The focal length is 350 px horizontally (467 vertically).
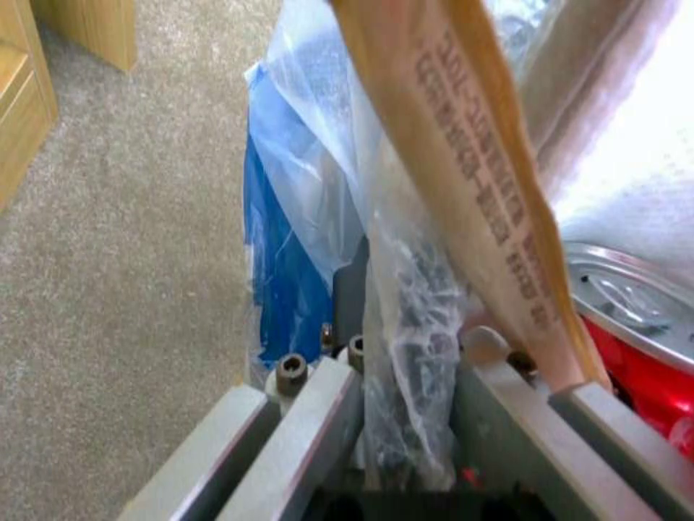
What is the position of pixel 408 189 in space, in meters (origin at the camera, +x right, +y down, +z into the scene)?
(0.016, -0.013, 0.087)

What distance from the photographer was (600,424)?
7.7 cm

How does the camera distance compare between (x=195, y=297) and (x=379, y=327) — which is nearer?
(x=379, y=327)

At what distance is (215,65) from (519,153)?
1.760 feet

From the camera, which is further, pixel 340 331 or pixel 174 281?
pixel 174 281

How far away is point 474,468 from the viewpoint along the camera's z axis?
93 mm

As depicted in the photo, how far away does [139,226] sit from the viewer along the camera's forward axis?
0.42 metres

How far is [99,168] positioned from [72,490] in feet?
0.86

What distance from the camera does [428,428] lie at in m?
0.09

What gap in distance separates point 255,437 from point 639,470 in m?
0.08

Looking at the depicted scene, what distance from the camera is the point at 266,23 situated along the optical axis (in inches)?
23.20

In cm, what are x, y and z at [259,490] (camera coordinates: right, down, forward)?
(-1.6, 3.3, 6.8)

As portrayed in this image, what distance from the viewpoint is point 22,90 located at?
33.4cm

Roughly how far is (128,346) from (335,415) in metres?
0.39

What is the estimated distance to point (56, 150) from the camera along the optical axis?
1.311ft

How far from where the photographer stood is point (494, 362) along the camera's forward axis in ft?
0.30

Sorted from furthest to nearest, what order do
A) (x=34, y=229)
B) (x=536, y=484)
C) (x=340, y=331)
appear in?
1. (x=34, y=229)
2. (x=340, y=331)
3. (x=536, y=484)
